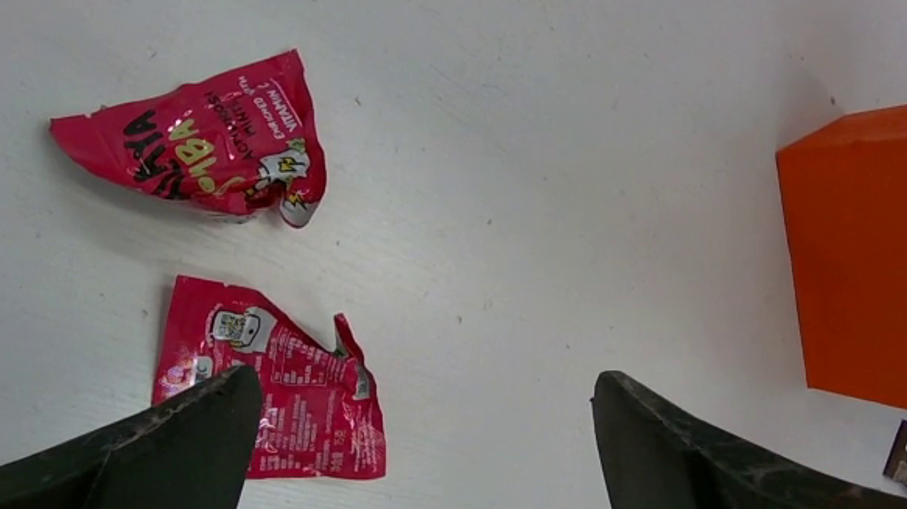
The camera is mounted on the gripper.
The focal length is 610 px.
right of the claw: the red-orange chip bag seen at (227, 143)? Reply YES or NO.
NO
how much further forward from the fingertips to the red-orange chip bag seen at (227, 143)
approx. 12.6 cm
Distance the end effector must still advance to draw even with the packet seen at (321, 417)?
approx. 5.4 cm
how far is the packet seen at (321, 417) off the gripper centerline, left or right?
left: 5.0 cm
